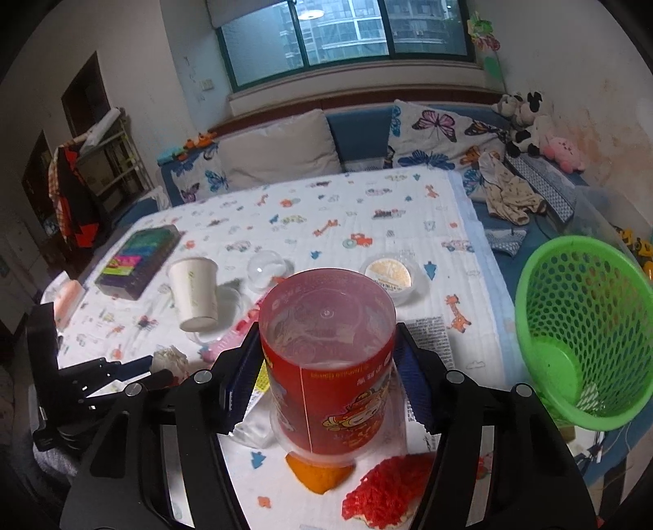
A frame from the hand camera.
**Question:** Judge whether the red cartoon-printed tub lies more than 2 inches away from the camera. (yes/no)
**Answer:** yes

